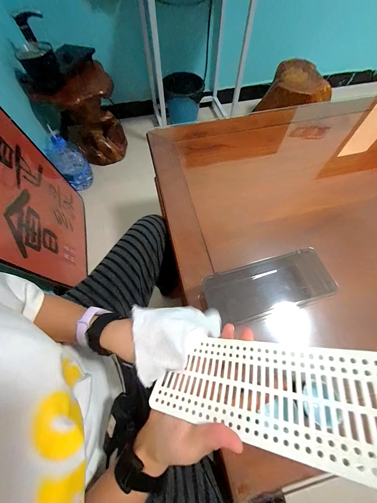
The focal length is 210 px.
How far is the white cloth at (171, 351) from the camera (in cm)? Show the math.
Endpoints: (132, 333), (220, 333)
Physical span ≈ 12.1 cm
Apparent span = 220 − 132 = 88 px
Distance = focal length × physical span ÷ apparent span = 210 × 12.1 ÷ 88 = 28.9 cm
